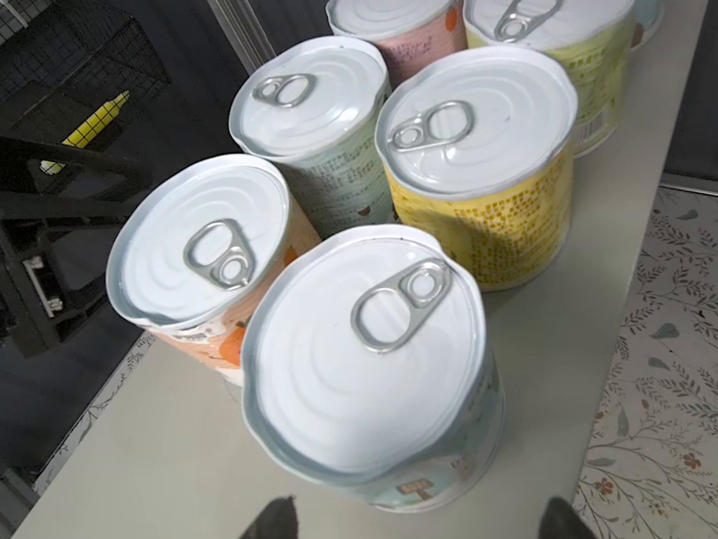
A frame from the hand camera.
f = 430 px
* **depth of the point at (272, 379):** 13.0 centimeters
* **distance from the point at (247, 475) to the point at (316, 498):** 3.3 centimeters
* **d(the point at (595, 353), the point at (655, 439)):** 36.8 centimeters
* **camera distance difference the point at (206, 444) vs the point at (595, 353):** 4.3 centimeters
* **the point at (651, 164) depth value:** 18.8 centimeters
